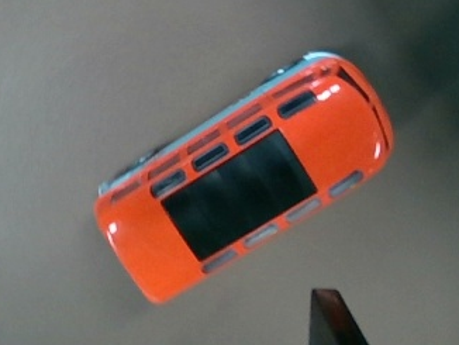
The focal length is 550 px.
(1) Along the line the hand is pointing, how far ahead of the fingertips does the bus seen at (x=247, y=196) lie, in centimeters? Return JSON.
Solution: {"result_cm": 3.6}
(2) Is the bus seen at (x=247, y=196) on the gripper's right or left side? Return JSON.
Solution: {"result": "right"}
